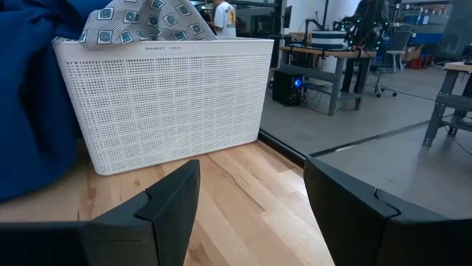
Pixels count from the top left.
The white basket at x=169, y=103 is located 32.3cm from the end effector's fingertips.
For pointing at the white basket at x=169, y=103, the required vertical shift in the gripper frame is down.
